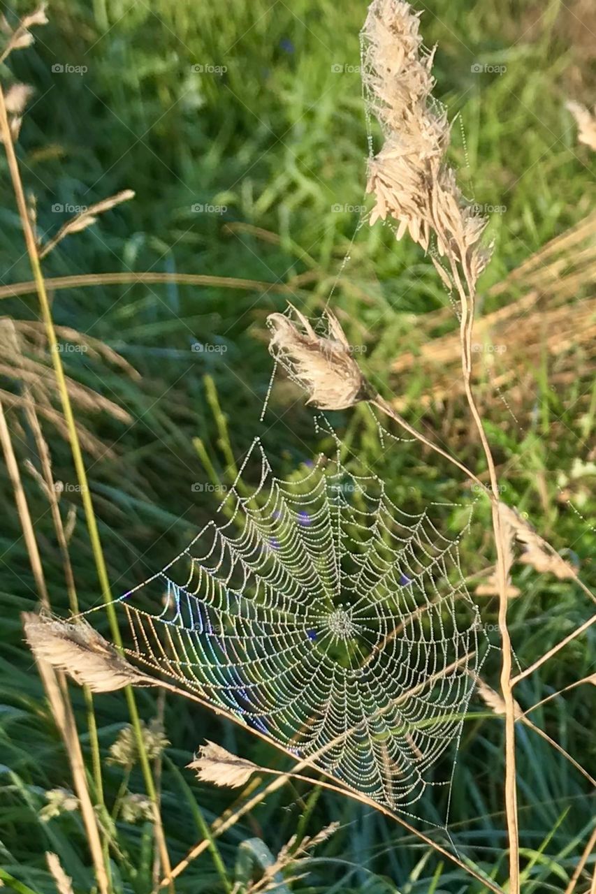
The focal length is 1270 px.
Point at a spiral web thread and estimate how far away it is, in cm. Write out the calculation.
Location: (321, 626)
Edge pixels: (194, 538), (460, 723)
Span in the image = √((460 − 194)² + (723 − 538)²) = 324 px
True span ≈ 7.2 cm
Depth = focal length × true span / span in the image = 1270 × 7.2 / 324 = 28.2 cm
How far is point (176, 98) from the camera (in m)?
0.308
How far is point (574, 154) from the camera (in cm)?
31.5
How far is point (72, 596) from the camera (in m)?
0.272
